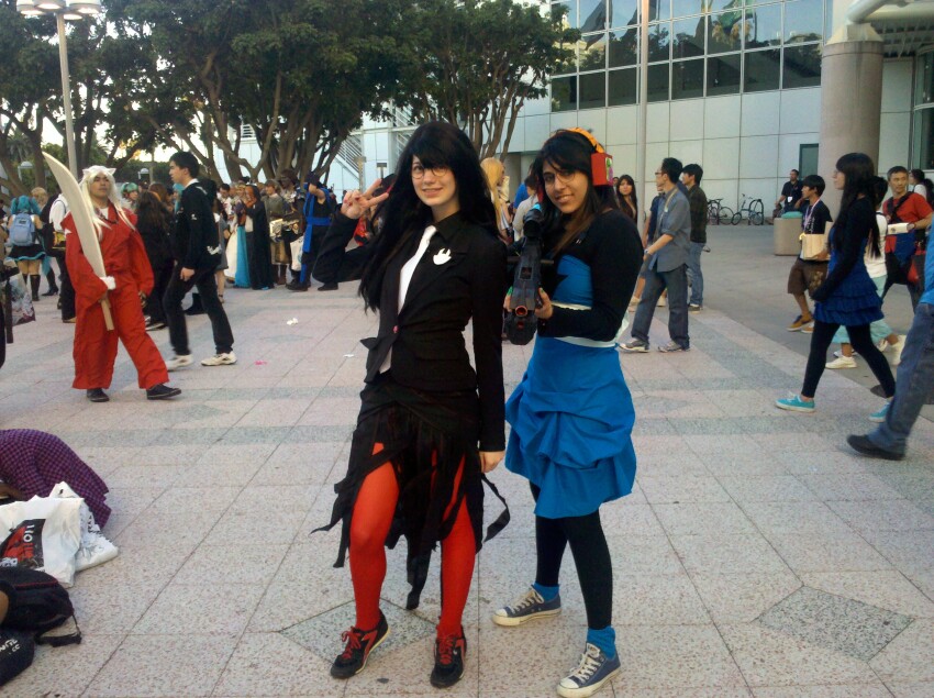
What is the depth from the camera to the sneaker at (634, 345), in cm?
738.0
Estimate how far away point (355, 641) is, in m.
2.541
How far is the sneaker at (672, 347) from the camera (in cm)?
722.0
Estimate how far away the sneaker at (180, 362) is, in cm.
715.0
